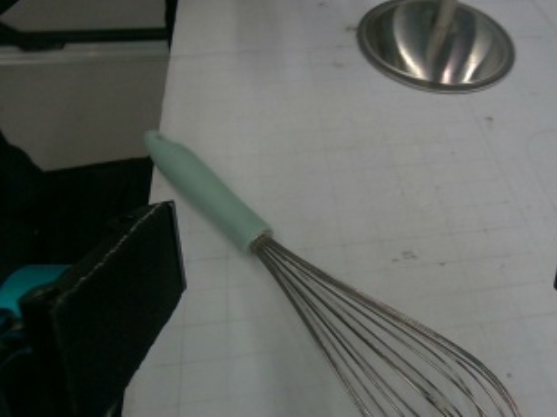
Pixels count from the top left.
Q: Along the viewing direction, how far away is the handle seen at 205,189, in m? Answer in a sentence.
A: Relative to the camera, the handle seen at 205,189 sits at a depth of 0.244 m.
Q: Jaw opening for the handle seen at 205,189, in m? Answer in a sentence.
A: A gripper closing on the handle seen at 205,189 needs an opening of about 0.023 m.
